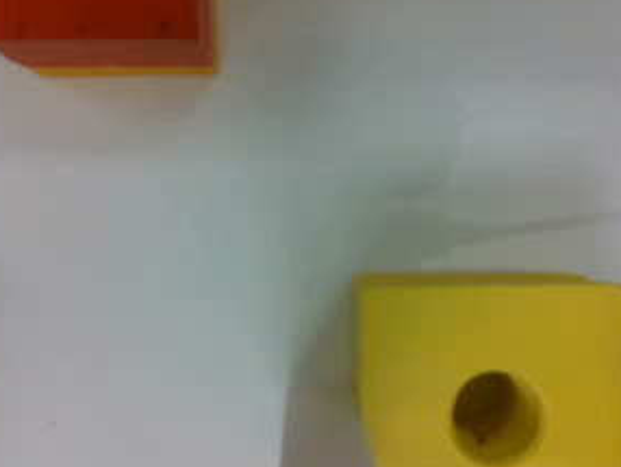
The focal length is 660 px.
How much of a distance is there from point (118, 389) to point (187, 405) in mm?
16

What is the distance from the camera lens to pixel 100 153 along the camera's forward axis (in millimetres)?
152

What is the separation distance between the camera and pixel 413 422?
0.403 feet

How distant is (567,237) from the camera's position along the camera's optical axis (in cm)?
15.4

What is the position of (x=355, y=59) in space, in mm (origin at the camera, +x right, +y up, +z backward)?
(10, 40, -153)

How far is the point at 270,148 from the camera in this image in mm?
153

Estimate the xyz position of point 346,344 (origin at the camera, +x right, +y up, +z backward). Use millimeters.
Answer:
(8, -25, -153)

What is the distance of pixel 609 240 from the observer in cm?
15.5

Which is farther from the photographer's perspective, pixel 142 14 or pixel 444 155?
pixel 444 155

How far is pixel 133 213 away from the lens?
15.2 centimetres

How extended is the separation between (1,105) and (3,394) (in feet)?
0.212

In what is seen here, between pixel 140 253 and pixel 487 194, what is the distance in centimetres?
8.1

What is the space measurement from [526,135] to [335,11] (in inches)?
2.07

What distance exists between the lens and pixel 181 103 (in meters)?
0.152

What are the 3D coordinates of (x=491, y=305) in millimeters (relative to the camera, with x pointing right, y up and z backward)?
(33, -13, -122)

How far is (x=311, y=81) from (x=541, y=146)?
5.5 centimetres

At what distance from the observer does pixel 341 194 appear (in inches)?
6.03

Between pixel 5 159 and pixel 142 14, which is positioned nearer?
pixel 142 14

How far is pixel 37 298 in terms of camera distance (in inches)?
5.97

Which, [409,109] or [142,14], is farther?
[409,109]

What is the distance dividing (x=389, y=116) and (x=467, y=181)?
2.4 cm
